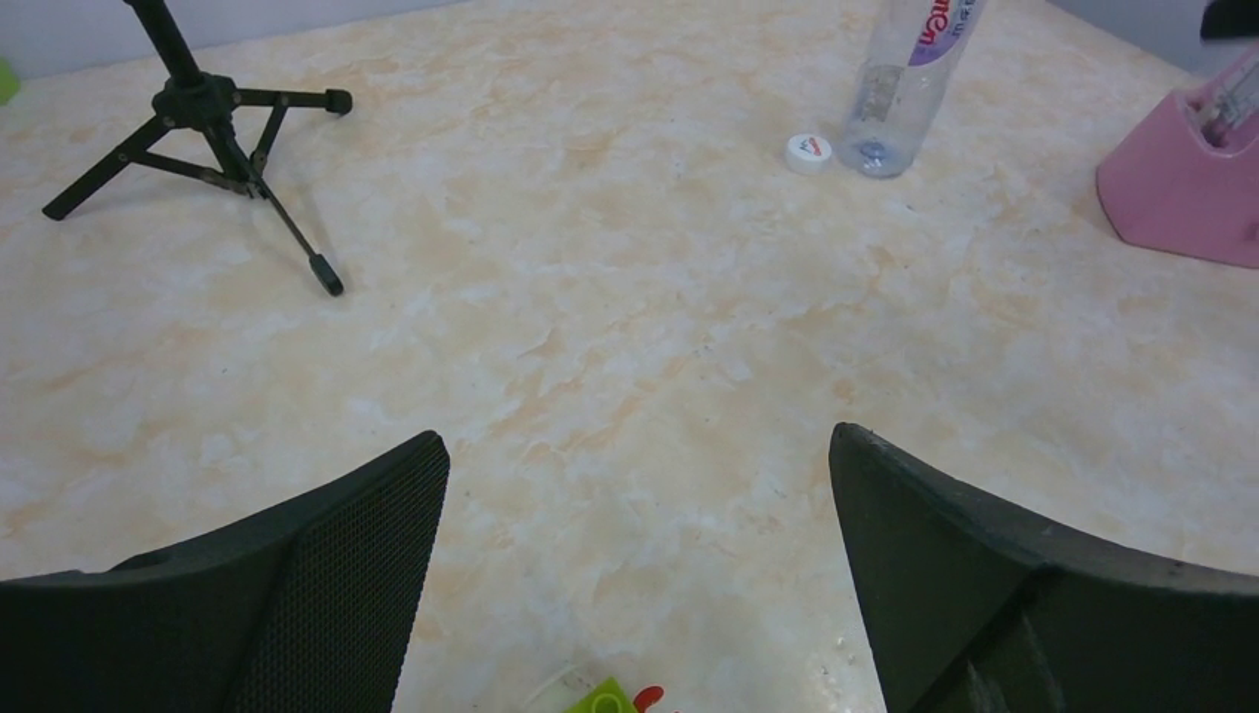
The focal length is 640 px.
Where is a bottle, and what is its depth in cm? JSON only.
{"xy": [906, 72], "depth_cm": 38.8}
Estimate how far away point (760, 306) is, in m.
0.365
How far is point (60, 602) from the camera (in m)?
0.047
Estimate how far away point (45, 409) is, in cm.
29.8
